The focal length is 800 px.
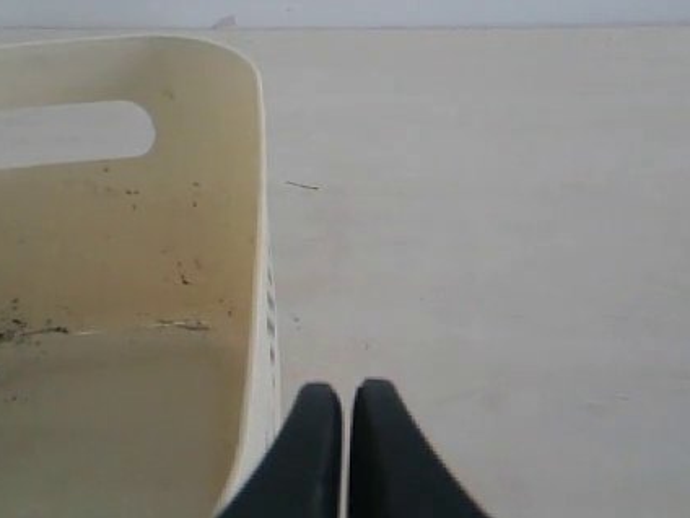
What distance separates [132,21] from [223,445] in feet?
1.48

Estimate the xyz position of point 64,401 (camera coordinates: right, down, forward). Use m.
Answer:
(-0.121, 0.061, 0.351)

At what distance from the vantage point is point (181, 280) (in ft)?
1.24

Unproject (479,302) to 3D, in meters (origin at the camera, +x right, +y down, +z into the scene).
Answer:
(0.064, 0.020, 0.381)

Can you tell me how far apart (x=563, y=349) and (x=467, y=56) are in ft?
0.97

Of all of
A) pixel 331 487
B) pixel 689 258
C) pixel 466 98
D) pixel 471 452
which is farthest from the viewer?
pixel 466 98

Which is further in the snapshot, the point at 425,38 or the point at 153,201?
the point at 425,38

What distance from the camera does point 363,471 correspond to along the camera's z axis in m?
0.10

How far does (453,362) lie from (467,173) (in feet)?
0.48

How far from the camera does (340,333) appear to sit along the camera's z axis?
14.65 inches

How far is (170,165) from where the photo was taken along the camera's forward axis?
0.34 metres

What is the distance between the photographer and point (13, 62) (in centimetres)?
31.7

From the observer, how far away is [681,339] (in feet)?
1.16

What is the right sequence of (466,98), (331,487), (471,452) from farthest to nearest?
(466,98)
(471,452)
(331,487)

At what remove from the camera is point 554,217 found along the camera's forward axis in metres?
0.43

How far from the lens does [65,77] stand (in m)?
0.32

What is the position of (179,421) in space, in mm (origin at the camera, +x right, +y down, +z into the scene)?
(-68, 67, 337)

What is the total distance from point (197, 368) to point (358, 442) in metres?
0.27

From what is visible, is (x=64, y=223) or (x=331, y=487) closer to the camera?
(x=331, y=487)

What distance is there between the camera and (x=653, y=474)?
0.30 m

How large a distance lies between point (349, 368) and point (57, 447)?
0.406 feet

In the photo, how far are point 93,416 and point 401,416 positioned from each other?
0.888ft
